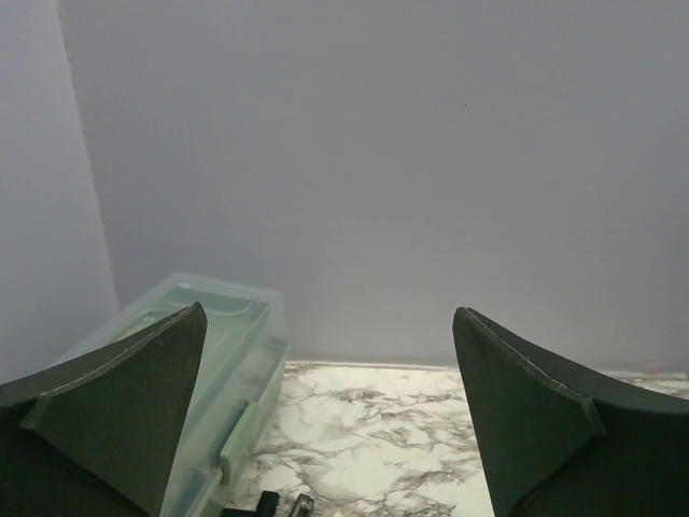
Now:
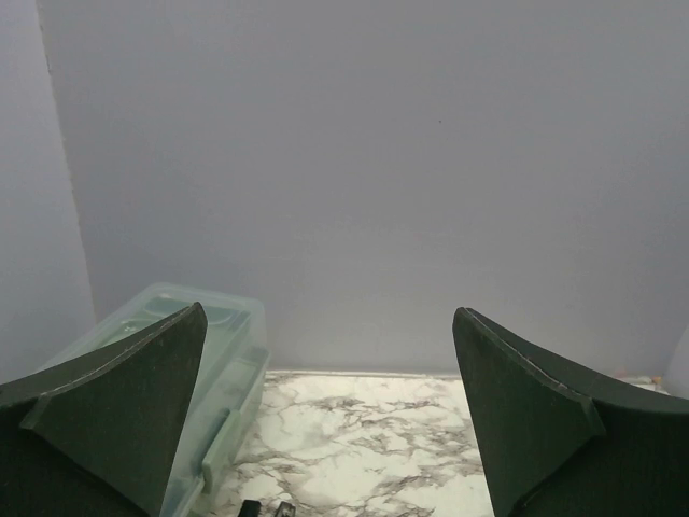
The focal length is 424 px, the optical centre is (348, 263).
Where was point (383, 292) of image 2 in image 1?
[405, 283]
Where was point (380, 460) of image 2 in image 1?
[400, 454]
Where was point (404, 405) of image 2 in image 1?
[425, 398]
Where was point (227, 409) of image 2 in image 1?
[246, 400]
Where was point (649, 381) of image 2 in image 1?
[684, 378]
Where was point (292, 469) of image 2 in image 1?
[311, 460]
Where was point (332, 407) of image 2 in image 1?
[352, 399]
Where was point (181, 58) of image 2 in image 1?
[198, 44]
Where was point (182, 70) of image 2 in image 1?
[200, 56]
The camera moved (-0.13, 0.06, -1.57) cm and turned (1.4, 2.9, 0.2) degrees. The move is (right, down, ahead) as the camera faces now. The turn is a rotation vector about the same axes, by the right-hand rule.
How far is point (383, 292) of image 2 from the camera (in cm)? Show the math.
In image 1: (405, 283)
Lens distortion: small
Without the rotation = (405, 283) rotated by (-1.4, -2.9, -0.2) degrees = (383, 293)
Shift in y = 293 - 292 = 1 px, too small to triangulate
Depth: about 79.1 cm
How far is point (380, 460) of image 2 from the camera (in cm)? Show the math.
In image 1: (400, 454)
Lens distortion: small
Without the rotation = (400, 454) rotated by (-1.4, -2.9, -0.2) degrees = (379, 465)
Shift in y = 465 - 460 = 5 px, too small to triangulate
Depth: about 66.3 cm
